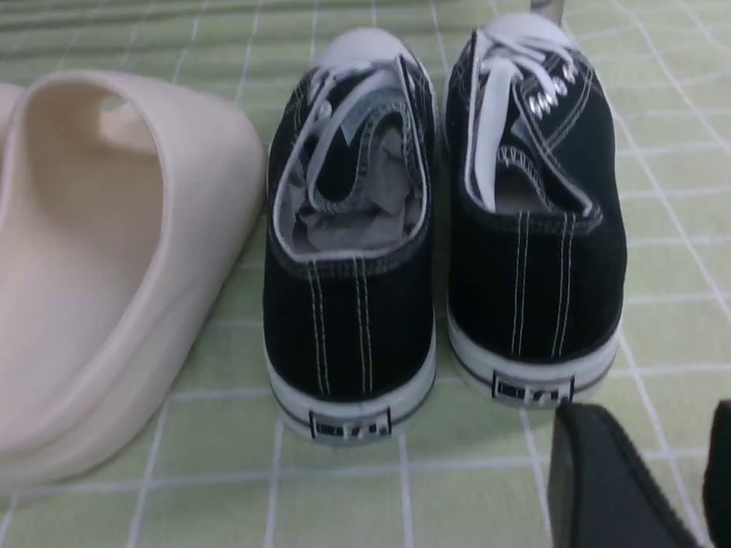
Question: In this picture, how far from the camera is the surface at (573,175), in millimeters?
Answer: 260 millimeters.

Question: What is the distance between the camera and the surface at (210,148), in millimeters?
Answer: 363 millimeters.

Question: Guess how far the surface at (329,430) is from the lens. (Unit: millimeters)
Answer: 274 millimeters.

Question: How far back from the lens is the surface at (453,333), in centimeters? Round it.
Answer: 30 centimeters.

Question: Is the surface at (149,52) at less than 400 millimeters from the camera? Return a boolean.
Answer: False

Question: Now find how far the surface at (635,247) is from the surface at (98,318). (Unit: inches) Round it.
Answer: 10 inches.

